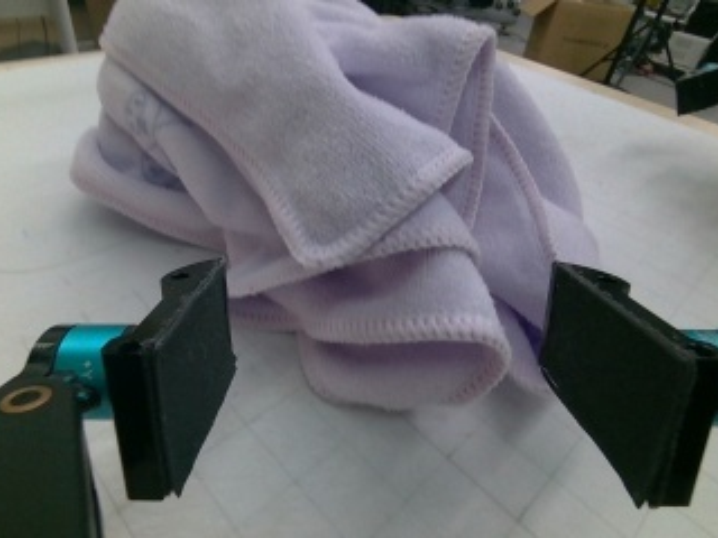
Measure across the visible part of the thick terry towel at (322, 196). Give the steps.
Physical span: about 20.4 cm
Edge pixels: (77, 153), (594, 244)
Apparent span = sqrt((594 - 77)^2 + (244 - 153)^2) = 525 px
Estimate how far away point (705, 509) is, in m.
0.141
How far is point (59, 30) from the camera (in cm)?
166.9
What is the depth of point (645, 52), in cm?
250.1
